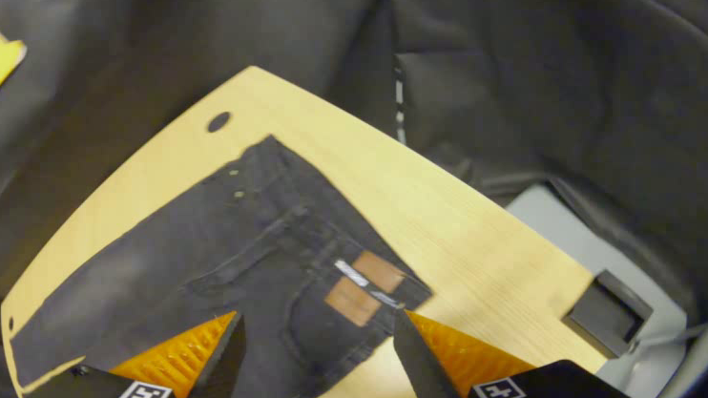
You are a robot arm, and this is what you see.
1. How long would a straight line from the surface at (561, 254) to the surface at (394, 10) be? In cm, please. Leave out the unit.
74.6
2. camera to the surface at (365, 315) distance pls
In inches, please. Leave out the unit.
9.1
